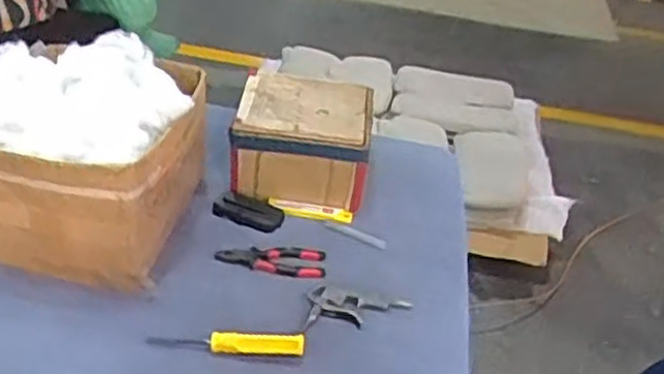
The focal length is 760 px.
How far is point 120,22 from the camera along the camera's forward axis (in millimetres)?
2770

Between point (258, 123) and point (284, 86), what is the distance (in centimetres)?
11.4

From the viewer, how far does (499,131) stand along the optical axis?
2685 mm

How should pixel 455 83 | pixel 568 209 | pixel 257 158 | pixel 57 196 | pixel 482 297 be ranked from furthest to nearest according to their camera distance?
pixel 455 83, pixel 568 209, pixel 482 297, pixel 257 158, pixel 57 196

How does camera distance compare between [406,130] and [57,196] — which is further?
[406,130]

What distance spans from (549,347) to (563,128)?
0.977 meters

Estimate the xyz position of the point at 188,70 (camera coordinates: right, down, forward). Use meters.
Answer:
(-0.218, -0.176, 1.158)

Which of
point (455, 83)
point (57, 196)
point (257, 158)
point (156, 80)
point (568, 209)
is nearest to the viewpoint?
point (57, 196)

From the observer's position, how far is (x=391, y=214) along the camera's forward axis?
1211mm

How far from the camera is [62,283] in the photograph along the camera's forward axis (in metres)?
1.001

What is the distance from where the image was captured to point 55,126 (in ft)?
3.270

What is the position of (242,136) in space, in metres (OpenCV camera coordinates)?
(-0.138, -0.077, 1.172)

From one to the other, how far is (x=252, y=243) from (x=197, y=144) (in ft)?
0.552

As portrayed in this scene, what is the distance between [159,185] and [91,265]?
13.7 cm

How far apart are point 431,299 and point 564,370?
1.089 metres

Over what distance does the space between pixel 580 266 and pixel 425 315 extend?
1420 millimetres

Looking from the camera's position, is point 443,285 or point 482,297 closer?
point 443,285

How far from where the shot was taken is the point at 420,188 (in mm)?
1264

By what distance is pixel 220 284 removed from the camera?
106.1 centimetres

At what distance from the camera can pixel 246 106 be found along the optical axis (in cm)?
123.1

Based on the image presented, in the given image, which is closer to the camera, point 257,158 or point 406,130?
point 257,158

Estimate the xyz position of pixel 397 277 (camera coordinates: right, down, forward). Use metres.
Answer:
(0.095, 0.132, 1.118)

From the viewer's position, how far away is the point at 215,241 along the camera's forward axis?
44.11 inches
